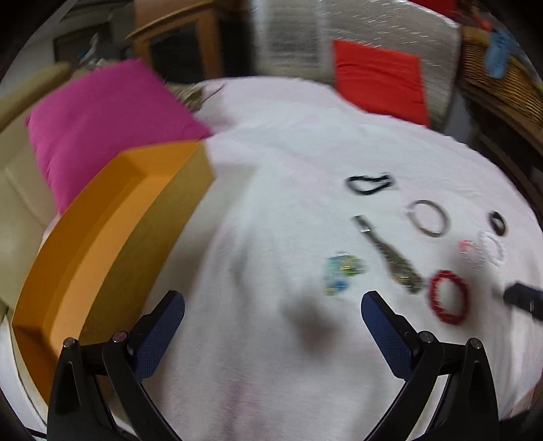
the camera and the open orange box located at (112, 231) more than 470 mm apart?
nope
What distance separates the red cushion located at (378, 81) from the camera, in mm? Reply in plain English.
The red cushion located at (378, 81) is at a depth of 555 mm.
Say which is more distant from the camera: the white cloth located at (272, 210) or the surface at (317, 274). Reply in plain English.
Of the white cloth located at (272, 210) and the surface at (317, 274), the one with the larger depth is the white cloth located at (272, 210).
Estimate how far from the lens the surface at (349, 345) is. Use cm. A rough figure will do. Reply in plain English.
The camera sees the surface at (349, 345) at a depth of 14 cm.
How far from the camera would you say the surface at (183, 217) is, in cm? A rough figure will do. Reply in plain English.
The distance between the lens and the surface at (183, 217) is 23 cm.
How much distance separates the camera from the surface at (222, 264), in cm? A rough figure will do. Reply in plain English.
The z-distance from the camera to the surface at (222, 264) is 20 cm.
